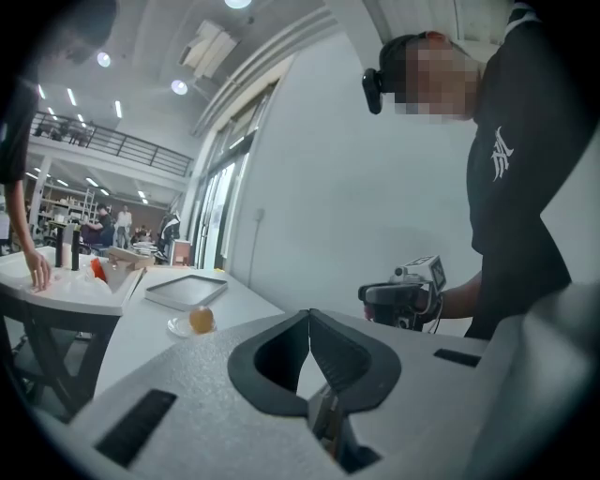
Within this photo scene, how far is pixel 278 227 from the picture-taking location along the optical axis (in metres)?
0.86

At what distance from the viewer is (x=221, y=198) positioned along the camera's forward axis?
2291 millimetres

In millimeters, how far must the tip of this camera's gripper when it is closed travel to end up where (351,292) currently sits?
508

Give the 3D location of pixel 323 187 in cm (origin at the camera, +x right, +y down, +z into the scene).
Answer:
(10.7, -26.8, 70.1)

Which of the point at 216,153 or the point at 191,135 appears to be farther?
the point at 191,135

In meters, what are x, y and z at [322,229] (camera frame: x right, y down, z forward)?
(0.095, -0.050, 0.674)

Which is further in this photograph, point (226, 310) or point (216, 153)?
point (216, 153)

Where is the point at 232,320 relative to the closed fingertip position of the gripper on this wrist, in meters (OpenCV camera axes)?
(-0.269, 0.247, 0.342)

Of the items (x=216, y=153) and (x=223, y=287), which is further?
(x=216, y=153)

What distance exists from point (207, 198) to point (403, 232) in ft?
11.27

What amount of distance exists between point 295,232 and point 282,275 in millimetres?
255

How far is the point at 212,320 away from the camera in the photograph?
1.175ft

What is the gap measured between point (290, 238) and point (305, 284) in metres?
0.27

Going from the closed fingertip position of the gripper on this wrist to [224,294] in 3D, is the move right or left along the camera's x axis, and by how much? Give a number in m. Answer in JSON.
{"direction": "left", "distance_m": 0.428}

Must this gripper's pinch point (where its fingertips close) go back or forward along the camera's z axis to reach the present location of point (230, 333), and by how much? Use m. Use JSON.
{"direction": "back", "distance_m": 0.045}

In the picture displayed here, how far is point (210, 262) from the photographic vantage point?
2214 millimetres

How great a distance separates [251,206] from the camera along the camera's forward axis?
108.3 centimetres

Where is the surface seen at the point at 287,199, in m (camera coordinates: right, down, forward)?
(-0.099, -0.251, 0.851)

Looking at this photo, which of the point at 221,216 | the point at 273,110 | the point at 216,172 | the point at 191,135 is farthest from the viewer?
the point at 191,135

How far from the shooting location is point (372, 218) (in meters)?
0.54

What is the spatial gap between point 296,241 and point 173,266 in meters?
3.31

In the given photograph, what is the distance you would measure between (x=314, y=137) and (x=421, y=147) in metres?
0.62

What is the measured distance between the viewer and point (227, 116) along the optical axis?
322.1 cm

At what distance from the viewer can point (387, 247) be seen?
0.49 meters

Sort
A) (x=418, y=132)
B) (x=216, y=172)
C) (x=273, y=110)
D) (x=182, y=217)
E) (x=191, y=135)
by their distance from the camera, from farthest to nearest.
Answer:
1. (x=191, y=135)
2. (x=182, y=217)
3. (x=216, y=172)
4. (x=273, y=110)
5. (x=418, y=132)

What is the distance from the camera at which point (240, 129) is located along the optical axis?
269.4 cm

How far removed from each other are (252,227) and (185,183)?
4.93 m
